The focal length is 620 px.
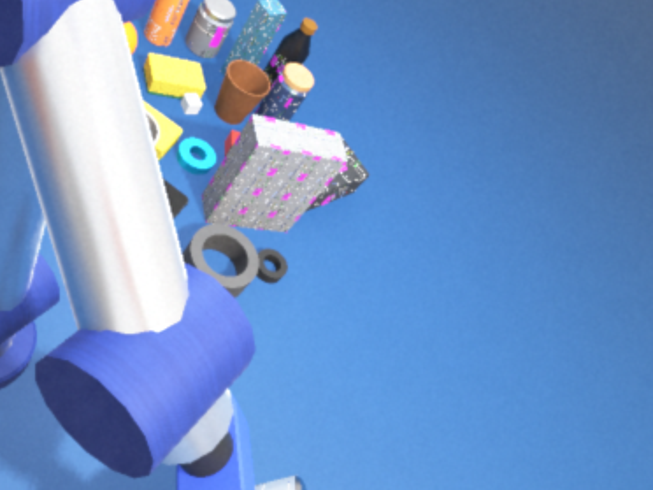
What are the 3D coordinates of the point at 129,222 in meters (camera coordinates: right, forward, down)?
(-0.116, 0.363, -0.013)

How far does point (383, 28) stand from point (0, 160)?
1382 mm

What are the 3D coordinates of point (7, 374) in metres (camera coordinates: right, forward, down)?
(-0.373, 0.710, 0.153)

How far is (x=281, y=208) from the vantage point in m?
1.033

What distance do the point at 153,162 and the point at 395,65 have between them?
131.2cm

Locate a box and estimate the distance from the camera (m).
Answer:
[272,174], 0.947 m

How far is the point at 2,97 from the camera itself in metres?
0.396

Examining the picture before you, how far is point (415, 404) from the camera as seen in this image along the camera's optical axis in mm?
1051

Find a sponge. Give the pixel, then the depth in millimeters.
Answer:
(172, 76), 1108 millimeters

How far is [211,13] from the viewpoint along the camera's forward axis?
1154 mm

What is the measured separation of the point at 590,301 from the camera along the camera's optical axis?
58.77 inches

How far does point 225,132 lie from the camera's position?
1158 millimetres

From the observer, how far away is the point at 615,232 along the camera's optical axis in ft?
5.685

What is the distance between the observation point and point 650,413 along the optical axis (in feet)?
4.531
